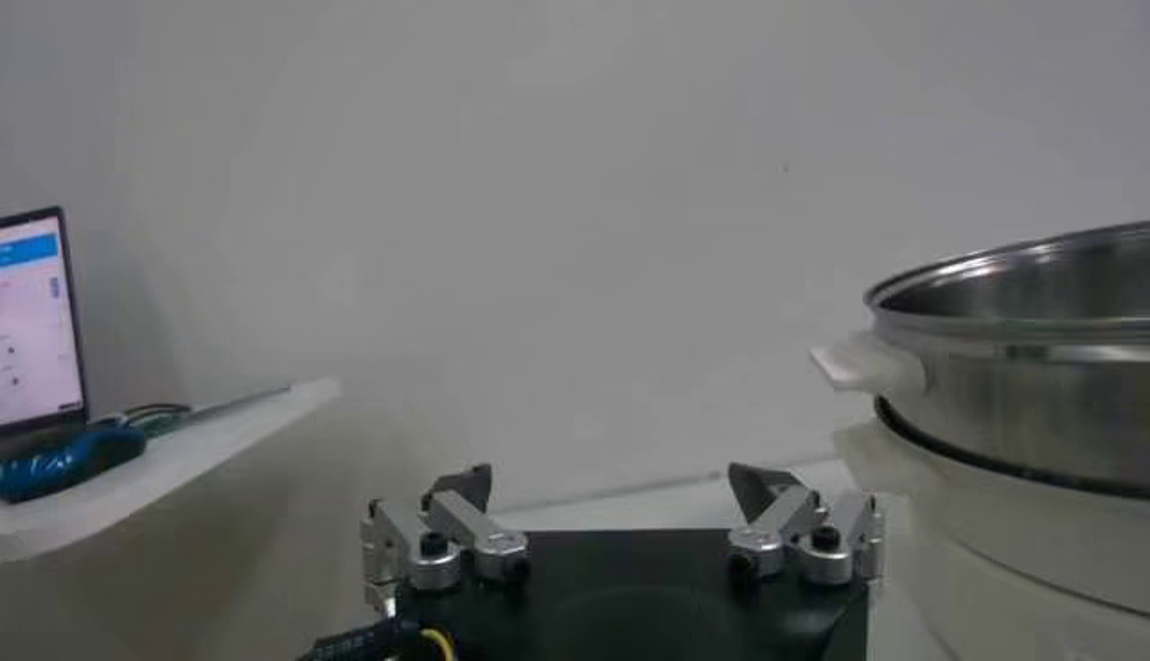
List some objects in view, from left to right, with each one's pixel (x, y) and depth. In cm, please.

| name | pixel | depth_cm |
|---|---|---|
| laptop | [44, 392] | 64.4 |
| white electric cooker | [996, 566] | 29.8 |
| stainless steel pot | [1028, 356] | 24.9 |

